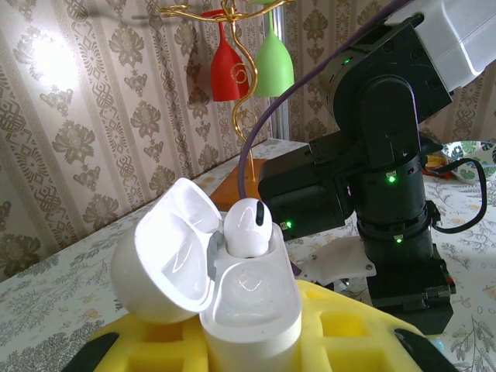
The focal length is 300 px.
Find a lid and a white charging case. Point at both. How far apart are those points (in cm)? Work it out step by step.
Lid: at (174, 235), depth ≈ 7.3 cm
White charging case: at (174, 273), depth ≈ 6.5 cm
Difference in the image plane ≈ 0.7 cm
Depth difference = 7.3 - 6.5 = 0.8 cm
Distance = sqrt(difference in the image plane^2 + depth difference^2) = sqrt(0.7^2 + 0.8^2) = 1.1 cm
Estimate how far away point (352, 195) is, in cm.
24.9
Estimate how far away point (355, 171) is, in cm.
22.4
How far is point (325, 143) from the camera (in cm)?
24.5
